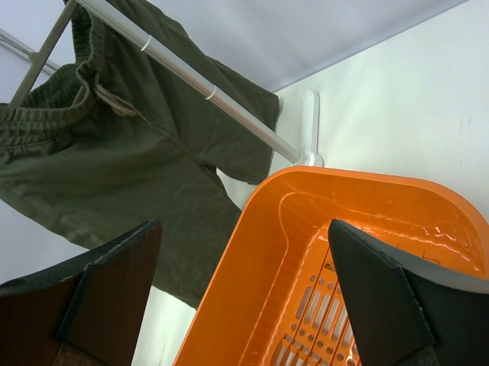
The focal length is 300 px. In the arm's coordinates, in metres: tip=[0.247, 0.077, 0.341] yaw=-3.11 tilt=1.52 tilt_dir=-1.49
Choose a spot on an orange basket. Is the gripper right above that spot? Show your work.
Orange basket: pixel (260, 290)
Where the gripper would land: (430, 324)
Gap right in the image: about -0.191 m
Gap up in the image: about 0.061 m
Image right, in the arm's axes = (cos(yaw), sin(yaw)) = (cos(-3.11), sin(-3.11)) = (-1.000, -0.032)
Image up, in the arm's axes = (-sin(yaw), cos(yaw)) = (0.032, -1.000)
Move = gap right * image right + gap up * image up = -0.191 * (-1.000, -0.032) + 0.061 * (0.032, -1.000) = (0.193, -0.055) m
Goal = tip + move = (0.247, 0.077) + (0.193, -0.055) = (0.440, 0.022) m
Length of the move = sqrt(0.193^2 + (-0.055)^2) = 0.201 m
Lined up (within 0.02 m)? 0.201 >= 0.02, so no
